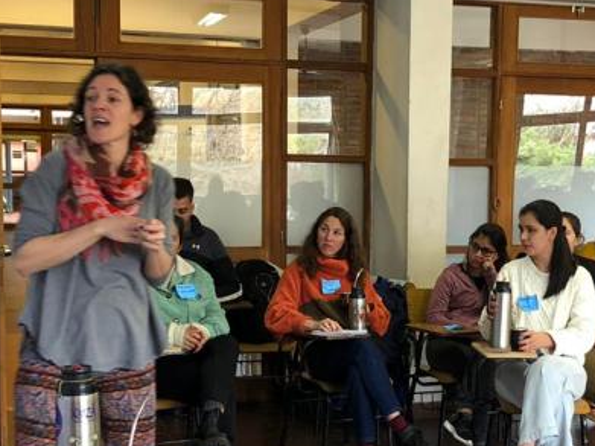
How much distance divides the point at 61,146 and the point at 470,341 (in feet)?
10.8

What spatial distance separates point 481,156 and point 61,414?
17.8 ft

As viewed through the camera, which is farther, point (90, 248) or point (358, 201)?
point (358, 201)

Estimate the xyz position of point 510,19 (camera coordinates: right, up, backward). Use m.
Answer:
(1.45, 1.38, -7.28)

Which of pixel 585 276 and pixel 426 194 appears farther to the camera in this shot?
pixel 426 194

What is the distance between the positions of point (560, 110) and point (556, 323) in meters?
2.92

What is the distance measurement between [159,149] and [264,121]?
2.35ft

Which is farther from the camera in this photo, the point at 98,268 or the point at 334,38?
the point at 334,38

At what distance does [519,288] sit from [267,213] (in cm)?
242

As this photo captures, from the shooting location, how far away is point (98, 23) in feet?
22.0

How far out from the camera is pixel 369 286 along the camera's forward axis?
5.58 m

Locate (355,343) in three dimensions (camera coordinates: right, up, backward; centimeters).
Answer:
(29, -60, -525)

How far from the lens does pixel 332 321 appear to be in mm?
5270

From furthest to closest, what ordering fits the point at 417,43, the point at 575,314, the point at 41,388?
the point at 417,43
the point at 575,314
the point at 41,388

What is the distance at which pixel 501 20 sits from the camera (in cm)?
726

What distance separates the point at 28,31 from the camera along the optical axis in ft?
21.7

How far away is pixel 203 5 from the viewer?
22.7ft

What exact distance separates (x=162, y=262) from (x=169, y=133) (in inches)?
171

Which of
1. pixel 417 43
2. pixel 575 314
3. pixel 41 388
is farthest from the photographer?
pixel 417 43

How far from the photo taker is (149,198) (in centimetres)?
263

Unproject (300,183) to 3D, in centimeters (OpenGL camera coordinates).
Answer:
(3, 26, -714)

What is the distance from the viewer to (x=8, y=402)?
5416 millimetres

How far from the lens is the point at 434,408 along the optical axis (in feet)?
22.7
